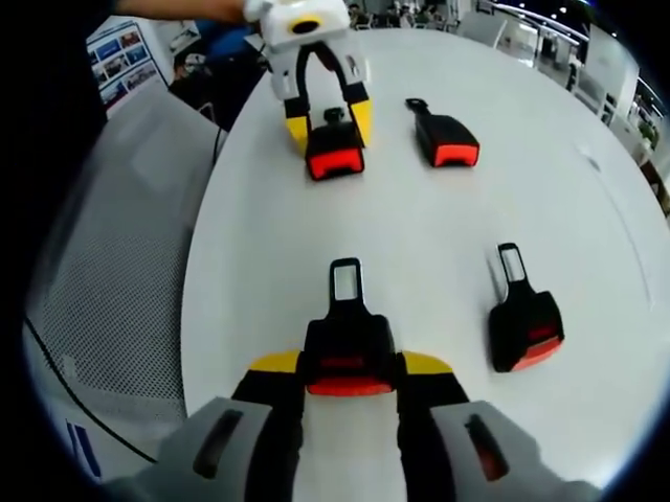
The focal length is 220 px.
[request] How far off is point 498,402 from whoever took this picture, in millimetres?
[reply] 96
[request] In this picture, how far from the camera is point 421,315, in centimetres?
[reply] 13.4
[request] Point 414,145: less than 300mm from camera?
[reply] yes
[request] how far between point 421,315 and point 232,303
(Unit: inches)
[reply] 5.6
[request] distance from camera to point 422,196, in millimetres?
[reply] 174
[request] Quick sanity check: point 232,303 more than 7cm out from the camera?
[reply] yes
